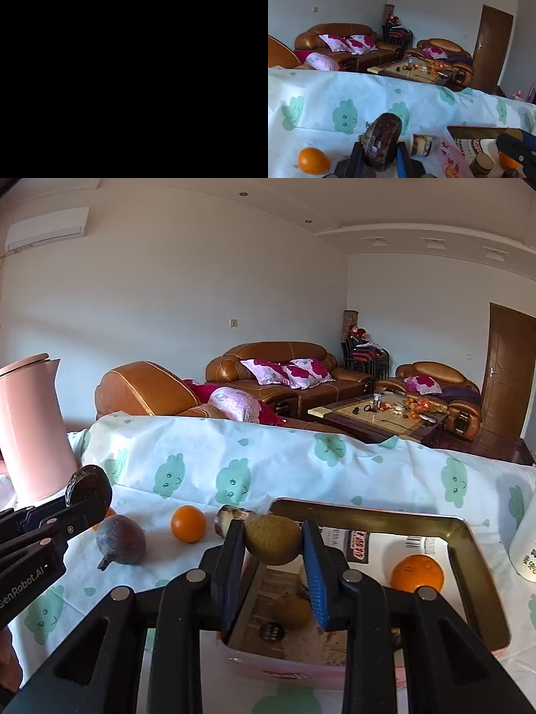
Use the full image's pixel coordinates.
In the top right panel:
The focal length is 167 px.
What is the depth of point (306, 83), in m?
0.283
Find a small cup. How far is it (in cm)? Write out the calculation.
Pixel: (421, 145)
Opposite edges: (420, 156), (424, 134)
Apparent size = √((424 - 420)² + (156 - 134)²) = 22 px
Actual size ≈ 3.2 cm
Distance = focal length · actual size / apparent size = 167 · 3.2 / 22 = 24.3 cm
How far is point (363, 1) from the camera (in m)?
3.272
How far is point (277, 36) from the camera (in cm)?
192.3
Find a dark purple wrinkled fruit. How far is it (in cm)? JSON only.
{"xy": [382, 145], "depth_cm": 10.4}
